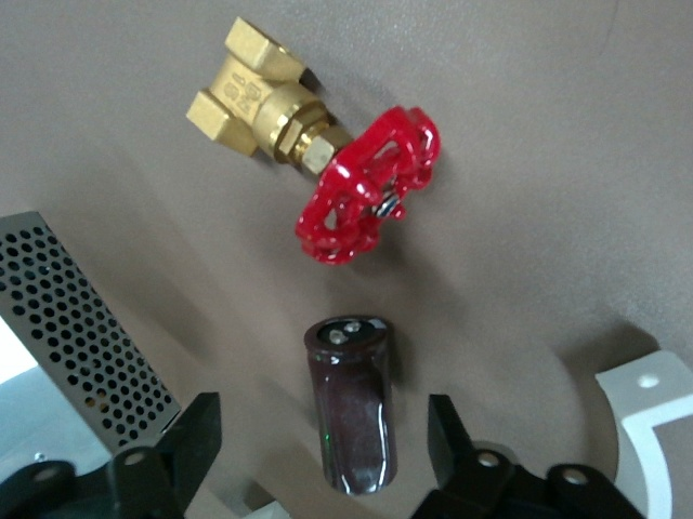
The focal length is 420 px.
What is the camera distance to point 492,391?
0.163 meters

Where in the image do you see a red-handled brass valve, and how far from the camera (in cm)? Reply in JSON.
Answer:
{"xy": [368, 184], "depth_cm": 10.2}

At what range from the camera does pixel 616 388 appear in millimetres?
142

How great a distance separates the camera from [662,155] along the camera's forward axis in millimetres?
129

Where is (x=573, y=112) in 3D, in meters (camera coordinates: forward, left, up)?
(0.130, -0.070, 0.047)

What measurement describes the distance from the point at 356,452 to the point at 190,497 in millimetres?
55

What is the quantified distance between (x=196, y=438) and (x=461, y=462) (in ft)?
0.263

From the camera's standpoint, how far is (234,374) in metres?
0.182

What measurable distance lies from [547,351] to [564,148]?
73mm

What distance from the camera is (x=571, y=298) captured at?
0.147 meters

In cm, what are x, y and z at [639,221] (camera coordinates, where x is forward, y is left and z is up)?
(13.6, -9.5, 1.4)

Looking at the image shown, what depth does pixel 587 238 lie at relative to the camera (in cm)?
14.0

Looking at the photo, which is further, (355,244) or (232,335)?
(232,335)

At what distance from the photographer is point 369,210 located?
118 millimetres

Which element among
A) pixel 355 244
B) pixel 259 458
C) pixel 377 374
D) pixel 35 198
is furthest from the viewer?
pixel 259 458

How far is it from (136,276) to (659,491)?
20.7cm

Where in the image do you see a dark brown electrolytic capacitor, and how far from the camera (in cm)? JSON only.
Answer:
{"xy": [351, 407], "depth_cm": 14.3}

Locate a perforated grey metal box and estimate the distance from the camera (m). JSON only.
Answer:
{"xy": [77, 336], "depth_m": 0.166}

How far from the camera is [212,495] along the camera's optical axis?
206 millimetres

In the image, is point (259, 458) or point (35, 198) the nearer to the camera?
point (35, 198)
